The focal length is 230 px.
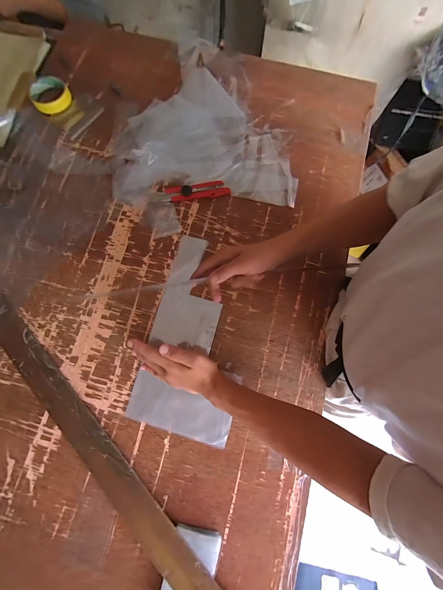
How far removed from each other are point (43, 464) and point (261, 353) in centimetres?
42.8

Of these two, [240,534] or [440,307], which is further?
[240,534]

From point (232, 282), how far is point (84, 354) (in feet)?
1.030

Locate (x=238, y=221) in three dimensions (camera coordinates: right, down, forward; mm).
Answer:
(36, -155, 487)

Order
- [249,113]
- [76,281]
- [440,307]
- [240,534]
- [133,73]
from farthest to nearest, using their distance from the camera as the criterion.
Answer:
[133,73]
[249,113]
[76,281]
[240,534]
[440,307]

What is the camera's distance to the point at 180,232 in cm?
48.1

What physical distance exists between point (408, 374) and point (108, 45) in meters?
0.898

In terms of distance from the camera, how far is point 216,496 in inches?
15.28

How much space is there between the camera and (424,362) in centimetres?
20.7

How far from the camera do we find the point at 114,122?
530mm

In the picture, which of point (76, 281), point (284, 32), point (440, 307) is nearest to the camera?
point (440, 307)

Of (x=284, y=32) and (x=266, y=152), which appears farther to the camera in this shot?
(x=284, y=32)

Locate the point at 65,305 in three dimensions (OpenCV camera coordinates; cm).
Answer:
(-30.9, 2.1, 45.9)

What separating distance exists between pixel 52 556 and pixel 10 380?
29.7 cm

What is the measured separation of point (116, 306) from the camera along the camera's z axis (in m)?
0.455

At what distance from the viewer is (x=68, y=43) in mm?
575

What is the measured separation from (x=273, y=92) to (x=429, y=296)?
589 mm

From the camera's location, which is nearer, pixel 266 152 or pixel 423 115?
pixel 266 152

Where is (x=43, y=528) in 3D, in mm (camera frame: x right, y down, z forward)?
(-295, 388, 385)

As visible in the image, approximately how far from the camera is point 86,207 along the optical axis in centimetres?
49.6

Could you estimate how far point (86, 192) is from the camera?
19.82 inches

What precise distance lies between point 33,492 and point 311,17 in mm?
1274

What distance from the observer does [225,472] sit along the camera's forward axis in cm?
39.6
